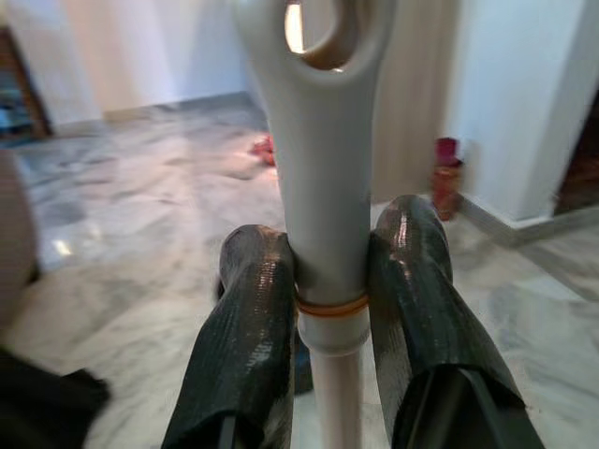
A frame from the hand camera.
**Question:** How far apart are point (524, 332) and the broom handle at (324, 140) in real space, point to point? [mm] Just the number.
**Answer:** 1147

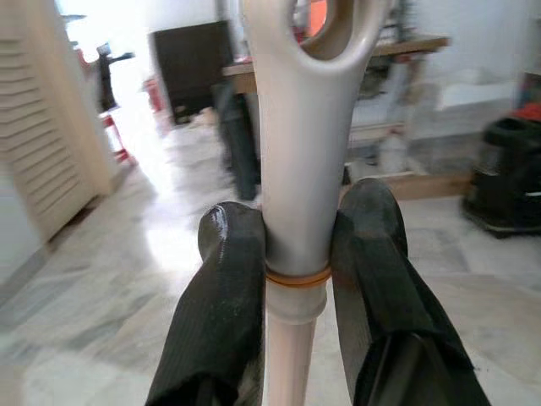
**Question:** How far apart are point (335, 108) and the cream broom handle at (297, 194) in real space, point to point? [mm] Just the number.
**Answer:** 22

